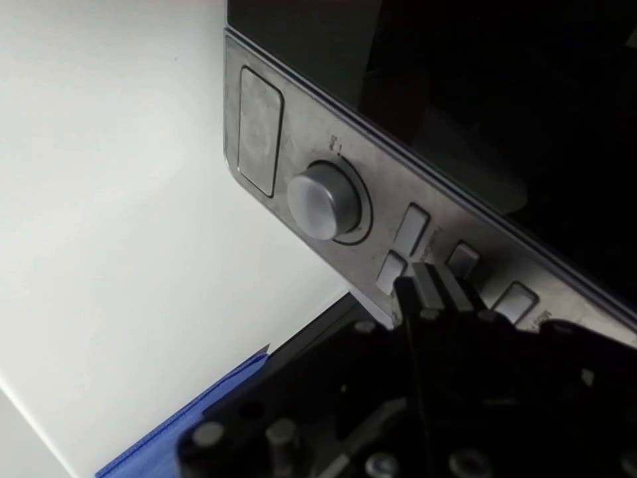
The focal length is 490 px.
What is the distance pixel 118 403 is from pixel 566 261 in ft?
1.161

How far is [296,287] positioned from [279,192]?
0.281 m

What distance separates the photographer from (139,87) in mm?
216

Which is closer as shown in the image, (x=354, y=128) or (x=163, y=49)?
(x=354, y=128)

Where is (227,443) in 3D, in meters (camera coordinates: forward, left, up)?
(0.085, 0.016, -0.035)

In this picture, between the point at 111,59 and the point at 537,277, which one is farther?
the point at 111,59

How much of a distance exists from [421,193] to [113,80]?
0.439ft

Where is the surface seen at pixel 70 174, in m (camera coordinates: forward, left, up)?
(0.220, 0.107, 0.028)

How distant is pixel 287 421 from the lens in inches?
3.56

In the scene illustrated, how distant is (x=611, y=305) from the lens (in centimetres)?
13.2

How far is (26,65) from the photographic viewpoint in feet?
0.583

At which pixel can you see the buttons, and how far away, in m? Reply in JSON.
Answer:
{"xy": [412, 228], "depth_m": 0.178}

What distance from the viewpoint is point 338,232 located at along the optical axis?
7.86 inches

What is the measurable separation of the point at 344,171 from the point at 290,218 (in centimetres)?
5.5

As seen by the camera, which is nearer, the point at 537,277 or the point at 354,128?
the point at 537,277

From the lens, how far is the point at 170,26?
207 millimetres

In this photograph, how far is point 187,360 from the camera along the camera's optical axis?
427 mm

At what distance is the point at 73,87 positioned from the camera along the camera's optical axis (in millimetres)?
195
